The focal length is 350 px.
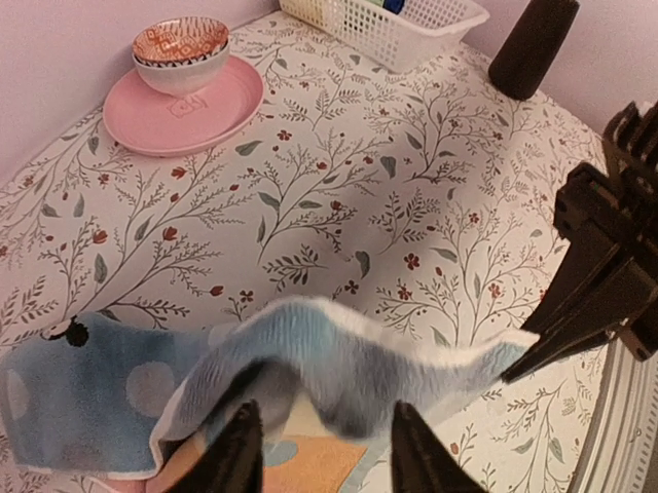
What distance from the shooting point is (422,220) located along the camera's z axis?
0.360 meters

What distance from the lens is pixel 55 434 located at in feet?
0.618

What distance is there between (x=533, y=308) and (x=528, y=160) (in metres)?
0.239

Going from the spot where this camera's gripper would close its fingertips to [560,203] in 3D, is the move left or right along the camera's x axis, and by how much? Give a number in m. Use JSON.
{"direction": "right", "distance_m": 0.114}

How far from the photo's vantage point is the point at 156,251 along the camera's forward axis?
29.7 centimetres

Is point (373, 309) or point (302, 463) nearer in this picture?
point (302, 463)

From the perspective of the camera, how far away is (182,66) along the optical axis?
32.3 centimetres

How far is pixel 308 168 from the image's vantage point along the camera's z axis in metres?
0.369

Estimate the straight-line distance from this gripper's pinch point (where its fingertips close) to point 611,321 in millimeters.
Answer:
117

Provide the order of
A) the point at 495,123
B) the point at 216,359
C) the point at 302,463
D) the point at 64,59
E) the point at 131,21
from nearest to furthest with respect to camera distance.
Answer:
1. the point at 216,359
2. the point at 302,463
3. the point at 64,59
4. the point at 131,21
5. the point at 495,123

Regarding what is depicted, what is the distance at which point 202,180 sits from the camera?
341 mm

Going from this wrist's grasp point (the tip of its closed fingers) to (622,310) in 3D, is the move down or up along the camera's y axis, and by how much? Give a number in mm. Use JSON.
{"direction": "up", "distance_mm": 24}

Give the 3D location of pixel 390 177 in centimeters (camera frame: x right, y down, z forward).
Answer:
(7.2, -7.2, 38.2)

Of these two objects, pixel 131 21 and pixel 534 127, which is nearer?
pixel 131 21

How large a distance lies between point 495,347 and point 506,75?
566 millimetres

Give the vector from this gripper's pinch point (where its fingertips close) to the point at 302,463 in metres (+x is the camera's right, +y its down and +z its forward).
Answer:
(-0.018, 0.119, 0.138)

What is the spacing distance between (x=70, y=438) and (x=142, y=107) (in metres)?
0.363

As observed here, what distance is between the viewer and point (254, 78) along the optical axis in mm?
403

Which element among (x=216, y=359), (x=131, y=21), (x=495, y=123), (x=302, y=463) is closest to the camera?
(x=216, y=359)

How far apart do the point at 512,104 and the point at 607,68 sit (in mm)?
264

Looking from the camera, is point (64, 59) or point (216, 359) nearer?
point (216, 359)

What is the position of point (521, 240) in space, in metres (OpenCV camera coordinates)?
(0.232, -0.001, 0.371)

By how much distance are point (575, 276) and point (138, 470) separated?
1.015 ft

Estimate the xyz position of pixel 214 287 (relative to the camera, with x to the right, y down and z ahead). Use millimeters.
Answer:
(-96, 39, 290)

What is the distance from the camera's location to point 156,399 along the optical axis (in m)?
0.234

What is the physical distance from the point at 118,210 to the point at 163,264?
8.4 centimetres

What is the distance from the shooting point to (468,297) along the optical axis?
1.062 ft
